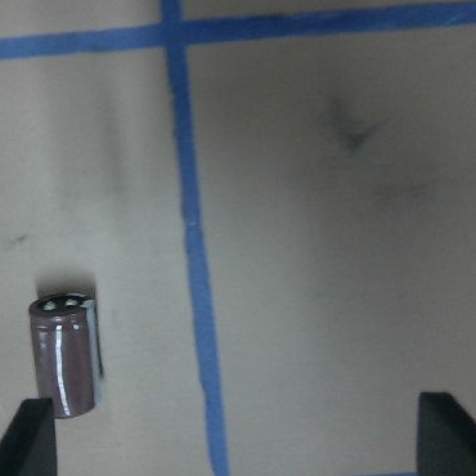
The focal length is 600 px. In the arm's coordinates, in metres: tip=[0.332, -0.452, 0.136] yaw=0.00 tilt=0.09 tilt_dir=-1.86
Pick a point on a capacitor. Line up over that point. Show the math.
Capacitor: pixel (62, 319)
Going straight down, the gripper lands at: (217, 264)
Error right in the image ≈ -0.070 m
Error up in the image ≈ -0.018 m
Image right, in the arm's axes = (cos(yaw), sin(yaw)) = (cos(0.00), sin(0.00)) = (1.000, 0.000)
Image up, in the arm's axes = (-sin(yaw), cos(yaw)) = (0.000, 1.000)
Move = error right × image right + error up × image up = -0.070 × (1.000, 0.000) + (-0.018) × (0.000, 1.000) = (-0.070, -0.018) m
Target = tip + move = (0.332, -0.452) + (-0.070, -0.018) = (0.262, -0.470) m
Distance to move = √((-0.070)² + (-0.018)²) = 0.072 m
Lined up already (within 0.02 m)? 0.072 ≥ 0.02, so no
